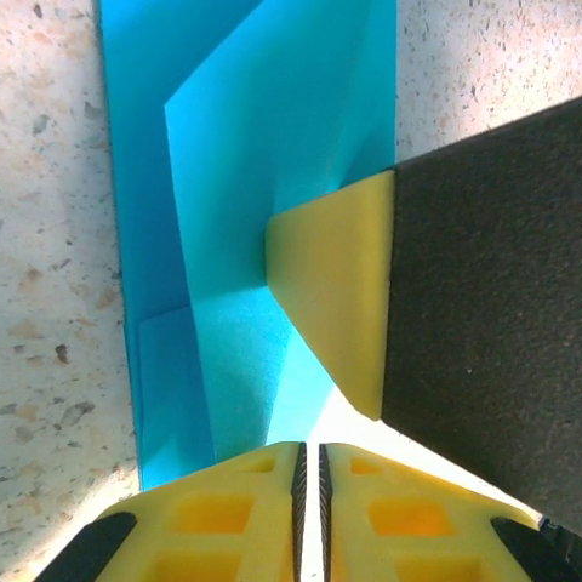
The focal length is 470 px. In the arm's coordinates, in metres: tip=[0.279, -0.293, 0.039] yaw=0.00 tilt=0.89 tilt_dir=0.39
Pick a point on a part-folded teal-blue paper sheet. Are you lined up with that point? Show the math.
Part-folded teal-blue paper sheet: at (251, 108)
Going straight down, the gripper lands at: (223, 421)
Error right in the picture ≈ 0.010 m
Error up in the picture ≈ 0.072 m
Picture right, in the arm's axes = (cos(yaw), sin(yaw)) = (cos(0.00), sin(0.00)) = (1.000, 0.000)
Picture up, in the arm's axes = (-sin(yaw), cos(yaw)) = (0.000, 1.000)
Move = error right · picture right + error up · picture up = 0.010 · (1.000, 0.000) + 0.072 · (0.000, 1.000) = (0.010, 0.072) m
Target = tip + move = (0.279, -0.293) + (0.010, 0.072) = (0.289, -0.221) m
Distance to move = √(0.010² + 0.072²) = 0.073 m
Lined up (within 0.02 m)? 0.073 ≥ 0.02, so no
